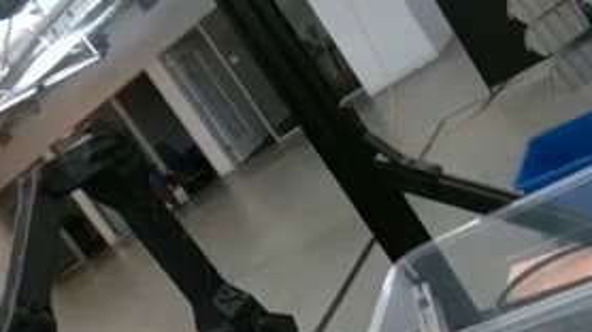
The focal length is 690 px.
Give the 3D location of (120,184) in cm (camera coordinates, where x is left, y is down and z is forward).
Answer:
(19.7, 2.0, 75.3)

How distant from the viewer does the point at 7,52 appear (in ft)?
17.093

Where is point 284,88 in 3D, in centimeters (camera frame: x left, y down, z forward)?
(1.4, -7.1, 65.6)

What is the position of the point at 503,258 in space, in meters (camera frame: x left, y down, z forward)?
(-0.184, 0.085, 0.641)

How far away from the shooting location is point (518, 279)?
64.4 centimetres

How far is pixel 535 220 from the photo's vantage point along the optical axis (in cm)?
62.2

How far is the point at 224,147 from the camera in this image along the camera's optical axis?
5.803m

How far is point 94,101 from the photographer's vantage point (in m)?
5.518

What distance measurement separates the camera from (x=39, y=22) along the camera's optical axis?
5328 millimetres

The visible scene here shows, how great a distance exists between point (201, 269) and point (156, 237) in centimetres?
6.6

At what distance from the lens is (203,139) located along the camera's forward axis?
226.53 inches

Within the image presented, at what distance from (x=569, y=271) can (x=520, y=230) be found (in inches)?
2.15

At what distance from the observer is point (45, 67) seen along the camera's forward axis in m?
5.339

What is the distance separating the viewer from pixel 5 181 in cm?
517.8

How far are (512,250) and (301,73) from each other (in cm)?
24.7
